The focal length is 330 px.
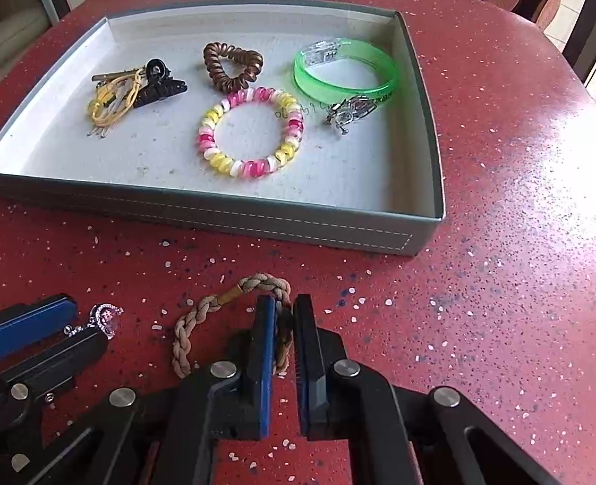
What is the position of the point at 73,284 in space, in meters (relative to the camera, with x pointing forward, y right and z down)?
(0.147, -0.122, 0.025)

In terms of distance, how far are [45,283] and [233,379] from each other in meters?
0.145

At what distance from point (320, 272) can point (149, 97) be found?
0.168 m

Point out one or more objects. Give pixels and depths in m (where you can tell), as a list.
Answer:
- grey tray (205, 214): 0.145 m
- braided tan bracelet (213, 313)
- pink-yellow coil bracelet (252, 133)
- silver brooch (351, 110): 0.184 m
- brown coil tie (233, 64)
- sparkly silver-pink earring (104, 317): 0.141 m

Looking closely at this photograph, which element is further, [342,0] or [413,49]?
[342,0]

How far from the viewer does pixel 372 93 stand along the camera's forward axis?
7.34 inches

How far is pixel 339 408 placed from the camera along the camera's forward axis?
75 mm

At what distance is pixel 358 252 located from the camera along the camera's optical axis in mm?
159

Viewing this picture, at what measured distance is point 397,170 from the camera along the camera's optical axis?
17.6 centimetres

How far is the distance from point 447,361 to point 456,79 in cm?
22.4

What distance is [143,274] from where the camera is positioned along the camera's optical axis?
5.98 inches

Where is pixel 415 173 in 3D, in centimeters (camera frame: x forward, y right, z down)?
(16.3, 6.3, -3.6)

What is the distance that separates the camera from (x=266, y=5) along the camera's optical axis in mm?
227

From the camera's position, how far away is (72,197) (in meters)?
0.147

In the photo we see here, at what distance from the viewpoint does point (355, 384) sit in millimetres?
77

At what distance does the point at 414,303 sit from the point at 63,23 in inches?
22.73

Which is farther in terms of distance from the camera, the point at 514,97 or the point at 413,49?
the point at 514,97

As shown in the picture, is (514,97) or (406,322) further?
(514,97)
